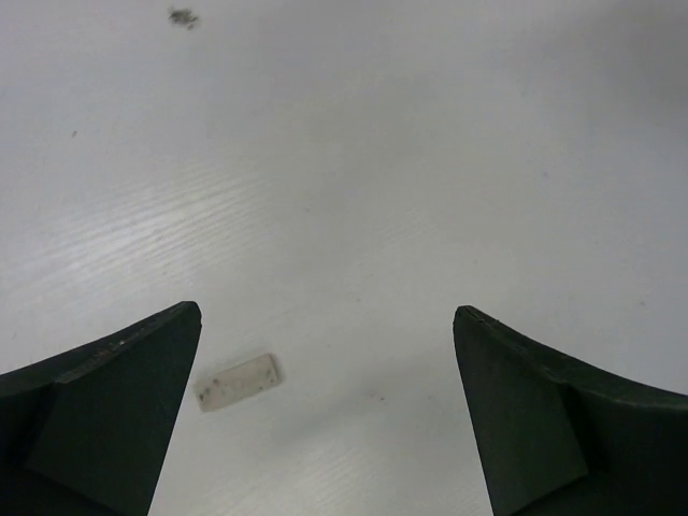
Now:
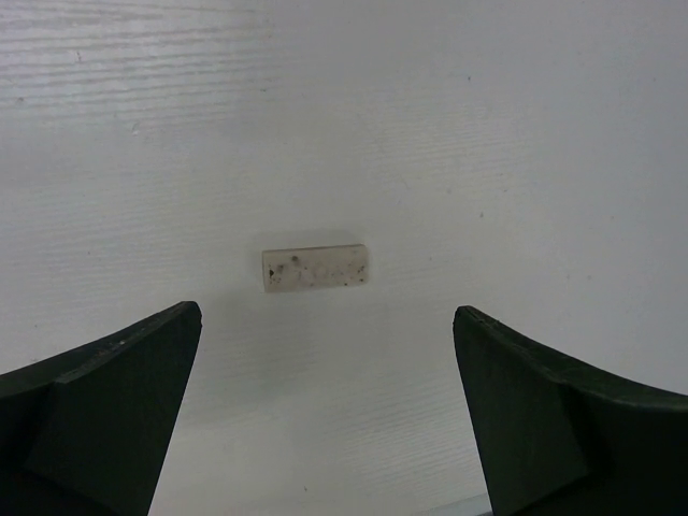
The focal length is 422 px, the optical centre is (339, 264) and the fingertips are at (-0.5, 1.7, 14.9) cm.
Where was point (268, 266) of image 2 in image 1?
[197, 392]
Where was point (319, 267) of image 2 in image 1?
[236, 381]
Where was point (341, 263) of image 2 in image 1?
[251, 373]
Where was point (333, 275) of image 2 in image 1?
[248, 384]
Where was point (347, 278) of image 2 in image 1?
[261, 383]
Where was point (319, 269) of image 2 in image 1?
[237, 383]
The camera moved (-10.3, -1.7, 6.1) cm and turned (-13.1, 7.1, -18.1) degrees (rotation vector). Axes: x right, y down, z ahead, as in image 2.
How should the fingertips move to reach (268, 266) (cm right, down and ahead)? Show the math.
Same point in image 1: (197, 392)
Lens distortion: small
Corrected for the turn = (197, 392) rotated by (13.1, -7.1, 18.1) degrees = (123, 238)
Shift in x = 123 − 268 = -145 px
Pixels from centre = 123 − 339 = -216 px
Depth = (focal length × move right − pixels from centre × move ahead) / shift = (422 × (-10.3) − (-216) × 6.1) / (-145) = (-4346.6 − (-1317.6)) / (-145) = -3029 / (-145) = 20.9 cm
Right of the camera = (x − centre x) × depth / focal length = (268 − 339) × 20.9 / 422 = -3.5 cm
Down from the camera = (y − centre y) × depth / focal length = (266 − 264) × 20.9 / 422 = 0.1 cm
Offset = (right, down, depth) − fingertips = (-3.5, 0.1, 20.9) − (-0.5, 1.7, 14.9) = (-3.0, -1.6, 6.0) cm
Between the fingers? no
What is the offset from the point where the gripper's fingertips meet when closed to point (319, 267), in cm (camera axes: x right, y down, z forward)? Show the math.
Same point in image 1: (236, 381)
Lens distortion: small
Corrected for the turn = (236, 381) rotated by (13.1, -7.1, 18.1) degrees = (166, 240)
Shift in x = 166 − 319 = -153 px
Pixels from centre = 166 − 339 = -173 px
Depth = (focal length × move right − pixels from centre × move ahead) / shift = (422 × (-10.3) − (-173) × 6.1) / (-153) = (-4346.6 − (-1055.3)) / (-153) = -3291.3 / (-153) = 21.5 cm
Right of the camera = (x − centre x) × depth / focal length = (319 − 339) × 21.5 / 422 = -1.0 cm
Down from the camera = (y − centre y) × depth / focal length = (267 − 264) × 21.5 / 422 = 0.2 cm
Offset = (right, down, depth) − fingertips = (-1.0, 0.2, 21.5) − (-0.5, 1.7, 14.9) = (-0.5, -1.5, 6.6) cm
Between the fingers? no
